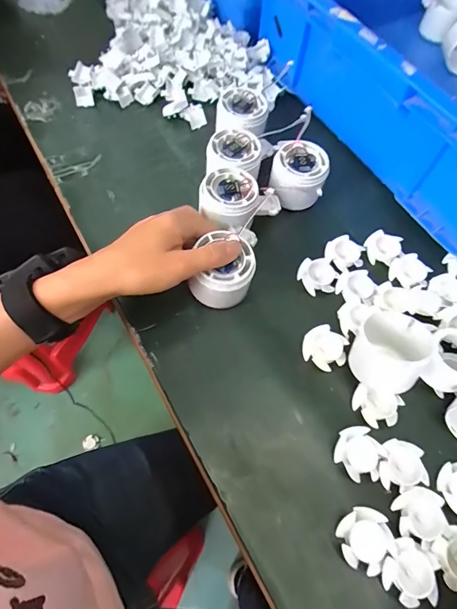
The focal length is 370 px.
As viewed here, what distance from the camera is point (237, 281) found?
1.048 feet

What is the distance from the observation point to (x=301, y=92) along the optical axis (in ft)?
1.661

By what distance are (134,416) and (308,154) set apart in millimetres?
819

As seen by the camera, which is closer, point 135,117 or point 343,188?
point 343,188

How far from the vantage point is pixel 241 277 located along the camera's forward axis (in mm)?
320

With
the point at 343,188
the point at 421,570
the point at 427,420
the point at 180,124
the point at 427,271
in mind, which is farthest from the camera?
the point at 180,124

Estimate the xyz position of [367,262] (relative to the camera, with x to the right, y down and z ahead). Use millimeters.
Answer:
(149, -45, 394)

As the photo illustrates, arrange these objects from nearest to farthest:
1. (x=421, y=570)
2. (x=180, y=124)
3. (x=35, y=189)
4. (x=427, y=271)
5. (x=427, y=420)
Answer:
(x=421, y=570), (x=427, y=420), (x=427, y=271), (x=180, y=124), (x=35, y=189)

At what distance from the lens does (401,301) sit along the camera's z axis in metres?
0.367

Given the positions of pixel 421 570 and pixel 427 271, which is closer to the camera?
pixel 421 570

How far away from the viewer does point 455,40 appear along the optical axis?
52.9 cm

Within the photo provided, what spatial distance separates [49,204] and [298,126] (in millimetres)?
470

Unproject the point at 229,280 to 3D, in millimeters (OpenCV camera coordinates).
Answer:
(1, -21, 318)

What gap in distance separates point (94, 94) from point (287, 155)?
28.3cm

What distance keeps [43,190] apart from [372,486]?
65.2 centimetres

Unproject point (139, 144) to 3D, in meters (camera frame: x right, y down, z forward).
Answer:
(-0.108, -0.195, 0.451)

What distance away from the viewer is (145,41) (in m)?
0.503

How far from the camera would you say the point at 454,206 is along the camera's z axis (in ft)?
1.246

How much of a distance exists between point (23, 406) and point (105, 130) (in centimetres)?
81.3

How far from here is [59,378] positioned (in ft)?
3.217

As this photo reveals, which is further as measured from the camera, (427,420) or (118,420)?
(118,420)

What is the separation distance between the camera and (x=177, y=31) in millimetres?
503

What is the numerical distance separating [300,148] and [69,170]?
0.853ft
